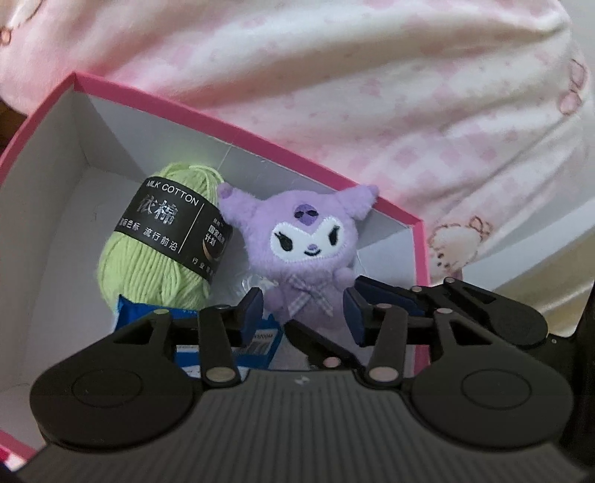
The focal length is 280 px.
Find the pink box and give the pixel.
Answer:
(231, 138)

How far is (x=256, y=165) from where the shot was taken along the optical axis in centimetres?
17.5

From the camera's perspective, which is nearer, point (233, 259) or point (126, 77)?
point (126, 77)

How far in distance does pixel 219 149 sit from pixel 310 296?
0.11 m

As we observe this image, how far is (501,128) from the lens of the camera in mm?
176

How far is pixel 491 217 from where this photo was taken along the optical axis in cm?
25.0

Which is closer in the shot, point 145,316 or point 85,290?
point 145,316

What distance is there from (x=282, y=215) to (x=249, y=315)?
7.8 centimetres

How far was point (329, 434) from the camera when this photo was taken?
0.04 m

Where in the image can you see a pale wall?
(584, 45)

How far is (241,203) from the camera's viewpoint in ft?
0.56

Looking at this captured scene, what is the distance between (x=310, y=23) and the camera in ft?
0.42

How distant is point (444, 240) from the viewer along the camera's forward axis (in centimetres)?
26.5

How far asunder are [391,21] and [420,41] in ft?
0.08

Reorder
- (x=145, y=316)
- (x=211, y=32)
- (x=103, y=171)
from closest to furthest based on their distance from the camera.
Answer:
1. (x=145, y=316)
2. (x=211, y=32)
3. (x=103, y=171)

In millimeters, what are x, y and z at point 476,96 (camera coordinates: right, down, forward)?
(133, -101, 162)

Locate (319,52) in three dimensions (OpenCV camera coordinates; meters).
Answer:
(0.012, -0.106, 0.143)

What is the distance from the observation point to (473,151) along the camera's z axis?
194 millimetres

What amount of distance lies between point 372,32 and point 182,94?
12.3 centimetres

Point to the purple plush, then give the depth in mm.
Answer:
(309,242), 170 mm
